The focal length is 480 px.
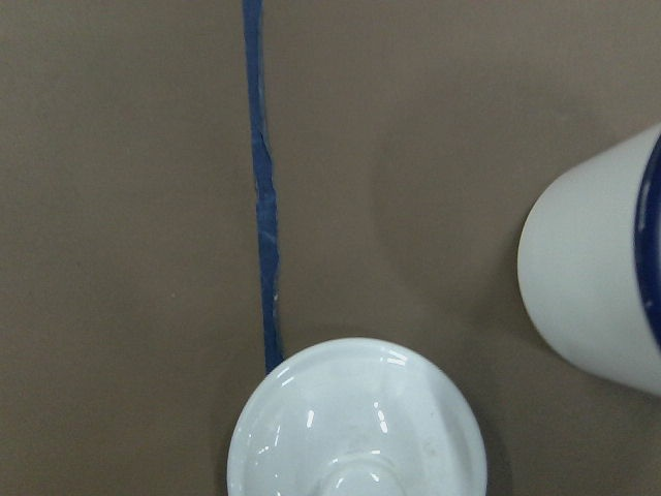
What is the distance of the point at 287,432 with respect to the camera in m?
0.195

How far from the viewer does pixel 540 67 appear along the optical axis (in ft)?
0.746

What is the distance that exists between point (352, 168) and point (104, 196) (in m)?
0.116

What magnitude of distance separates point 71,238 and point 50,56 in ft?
0.289

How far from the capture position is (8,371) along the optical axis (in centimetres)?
21.8

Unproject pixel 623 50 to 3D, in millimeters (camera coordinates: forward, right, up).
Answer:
(228, 140, 96)

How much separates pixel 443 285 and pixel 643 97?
0.431 ft

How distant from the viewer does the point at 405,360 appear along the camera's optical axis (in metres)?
0.198

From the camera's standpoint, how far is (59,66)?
0.227m

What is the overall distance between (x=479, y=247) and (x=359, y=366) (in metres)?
0.079

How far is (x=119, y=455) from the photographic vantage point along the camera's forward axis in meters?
0.215

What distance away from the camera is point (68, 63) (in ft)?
0.745

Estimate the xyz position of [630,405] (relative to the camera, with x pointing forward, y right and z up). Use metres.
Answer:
(0.217, 0.136, -0.071)

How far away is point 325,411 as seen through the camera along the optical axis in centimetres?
19.5

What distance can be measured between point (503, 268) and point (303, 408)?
0.110 meters

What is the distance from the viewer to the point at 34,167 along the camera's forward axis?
224mm

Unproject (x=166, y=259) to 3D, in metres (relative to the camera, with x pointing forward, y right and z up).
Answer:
(0.221, -0.076, -0.005)

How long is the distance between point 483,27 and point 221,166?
14.1 cm
